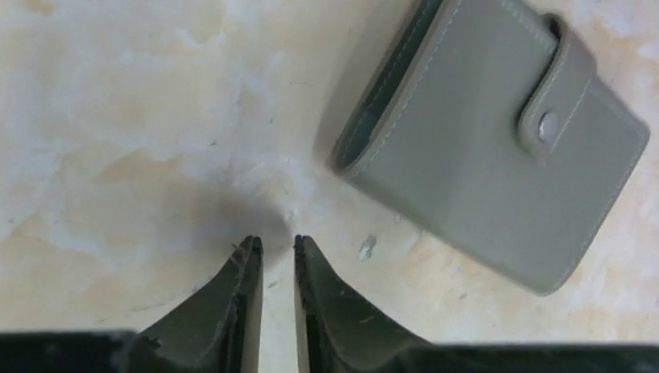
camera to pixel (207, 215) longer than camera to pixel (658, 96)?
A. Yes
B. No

B

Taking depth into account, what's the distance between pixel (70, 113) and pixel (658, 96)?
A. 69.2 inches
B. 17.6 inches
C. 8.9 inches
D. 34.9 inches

C

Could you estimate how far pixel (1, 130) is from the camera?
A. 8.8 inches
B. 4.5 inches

B

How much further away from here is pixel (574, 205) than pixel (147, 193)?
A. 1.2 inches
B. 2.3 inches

B

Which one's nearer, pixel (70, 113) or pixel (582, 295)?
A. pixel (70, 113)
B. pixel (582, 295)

A

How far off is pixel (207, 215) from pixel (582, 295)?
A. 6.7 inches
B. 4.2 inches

A

